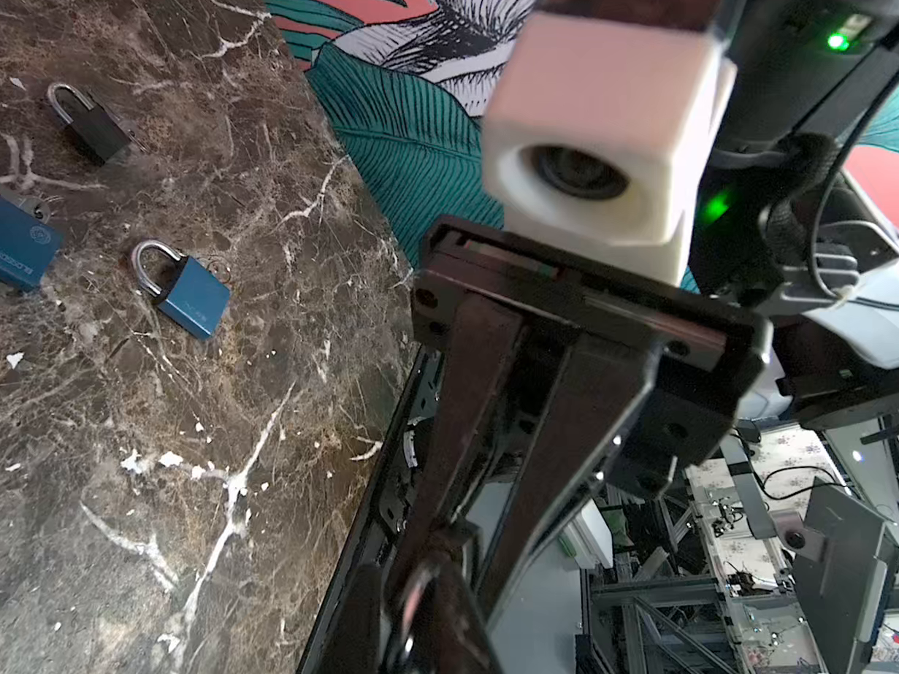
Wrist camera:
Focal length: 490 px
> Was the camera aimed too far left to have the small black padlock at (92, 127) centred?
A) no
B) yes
A
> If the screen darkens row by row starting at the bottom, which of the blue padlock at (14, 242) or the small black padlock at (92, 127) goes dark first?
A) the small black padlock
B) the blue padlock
B
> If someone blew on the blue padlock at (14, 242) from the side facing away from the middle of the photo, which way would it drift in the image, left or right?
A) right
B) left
A
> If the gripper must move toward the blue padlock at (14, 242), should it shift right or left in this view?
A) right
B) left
B
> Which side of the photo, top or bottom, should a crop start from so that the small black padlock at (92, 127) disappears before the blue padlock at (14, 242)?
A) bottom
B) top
B
